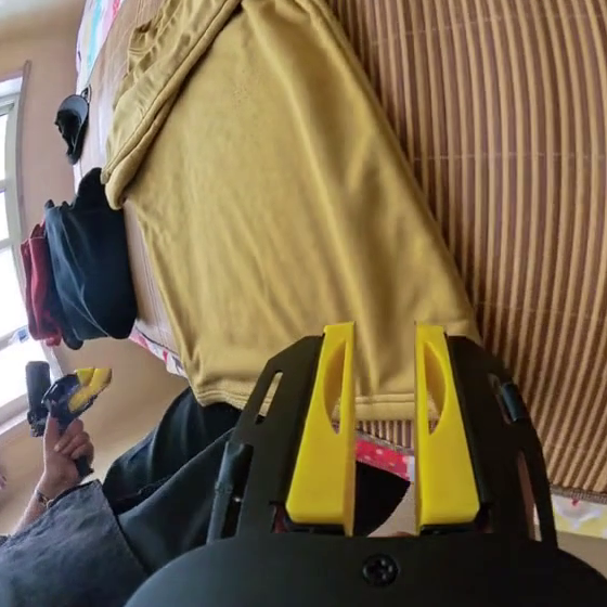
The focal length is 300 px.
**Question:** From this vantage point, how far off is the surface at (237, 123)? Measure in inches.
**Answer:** 7.9 in

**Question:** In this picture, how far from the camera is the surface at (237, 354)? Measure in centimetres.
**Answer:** 27.4 cm

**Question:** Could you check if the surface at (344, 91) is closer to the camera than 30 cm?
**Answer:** yes

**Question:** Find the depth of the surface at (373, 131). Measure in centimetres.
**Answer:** 13.5 cm

